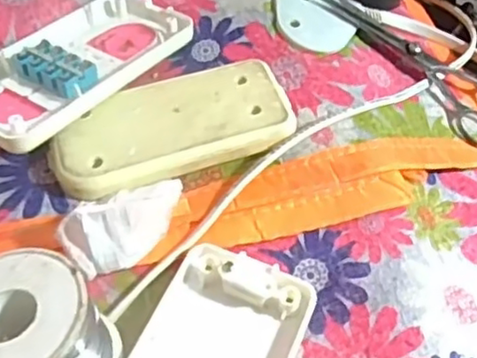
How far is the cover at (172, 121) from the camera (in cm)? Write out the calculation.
Opposite edges: (47, 160), (286, 93)
Real span ~ 12.4 cm
Apparent span = sqrt((286 - 47)**2 + (160 - 93)**2) = 248 px
Focal length ~ 660 px
Distance = focal length * real span / apparent span = 660 * 12.4 / 248 = 33.0 cm
